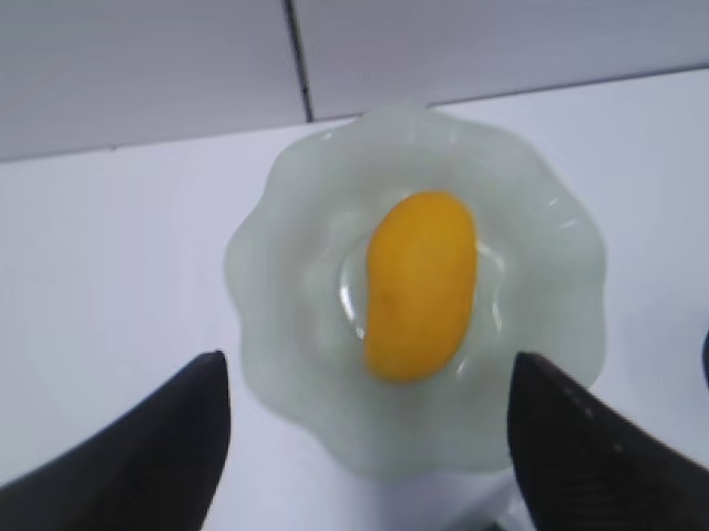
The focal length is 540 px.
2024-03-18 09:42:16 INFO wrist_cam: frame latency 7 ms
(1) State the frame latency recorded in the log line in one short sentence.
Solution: The recorded frame latency is 7 ms.
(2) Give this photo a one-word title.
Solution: Mango
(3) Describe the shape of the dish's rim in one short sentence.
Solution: The rim is roughly round with a wavy, scalloped edge.
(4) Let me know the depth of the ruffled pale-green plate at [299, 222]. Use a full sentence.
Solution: The range from the camera to the ruffled pale-green plate at [299, 222] is 0.329 m.
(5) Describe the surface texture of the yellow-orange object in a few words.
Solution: Smooth and plain
